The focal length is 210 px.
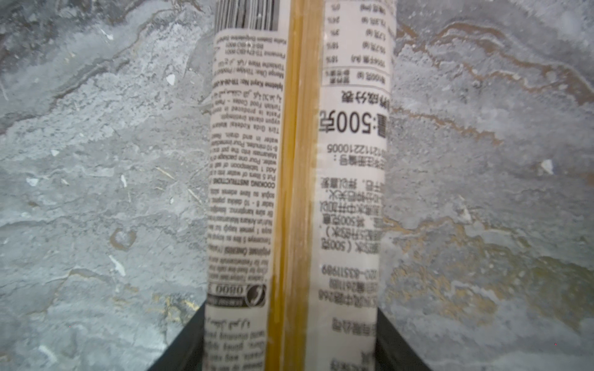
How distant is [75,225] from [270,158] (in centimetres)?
12.0

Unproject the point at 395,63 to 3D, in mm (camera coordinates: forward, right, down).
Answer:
(110, 60, -59)

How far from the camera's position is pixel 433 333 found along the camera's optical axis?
0.320ft

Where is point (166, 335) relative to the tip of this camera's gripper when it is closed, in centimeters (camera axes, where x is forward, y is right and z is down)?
(1.1, -5.7, 2.3)

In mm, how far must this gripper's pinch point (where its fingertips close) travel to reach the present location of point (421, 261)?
71

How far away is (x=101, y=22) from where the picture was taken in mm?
123

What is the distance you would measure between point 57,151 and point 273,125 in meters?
0.132

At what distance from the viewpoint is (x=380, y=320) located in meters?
0.072

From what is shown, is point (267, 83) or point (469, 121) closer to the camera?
point (267, 83)

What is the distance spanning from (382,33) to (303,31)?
1.13 inches

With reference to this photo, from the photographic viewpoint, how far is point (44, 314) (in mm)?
110

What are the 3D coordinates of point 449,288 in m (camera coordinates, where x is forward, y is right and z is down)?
(0.099, 0.080, 0.048)

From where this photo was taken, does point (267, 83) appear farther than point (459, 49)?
No

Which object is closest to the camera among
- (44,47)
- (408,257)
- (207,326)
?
(207,326)

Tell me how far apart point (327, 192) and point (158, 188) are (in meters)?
0.092

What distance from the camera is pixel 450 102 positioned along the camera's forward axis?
106mm

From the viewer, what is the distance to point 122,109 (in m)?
0.117

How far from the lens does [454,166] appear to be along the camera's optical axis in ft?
0.339

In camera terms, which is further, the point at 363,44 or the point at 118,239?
the point at 118,239

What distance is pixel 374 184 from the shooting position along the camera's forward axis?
0.069 meters

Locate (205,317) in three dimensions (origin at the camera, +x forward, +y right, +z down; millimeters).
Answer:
(64, -24, 39)

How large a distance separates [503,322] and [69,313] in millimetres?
216

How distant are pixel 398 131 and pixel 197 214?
0.112 metres

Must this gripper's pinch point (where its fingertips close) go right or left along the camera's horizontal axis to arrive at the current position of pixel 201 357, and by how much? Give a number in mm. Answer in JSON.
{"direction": "left", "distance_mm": 25}

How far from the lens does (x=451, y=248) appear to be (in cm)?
10.0

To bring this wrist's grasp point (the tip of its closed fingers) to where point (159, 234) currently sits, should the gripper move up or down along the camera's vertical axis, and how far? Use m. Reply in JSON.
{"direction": "up", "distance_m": 0.025}

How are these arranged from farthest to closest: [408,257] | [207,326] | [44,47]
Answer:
[44,47], [408,257], [207,326]
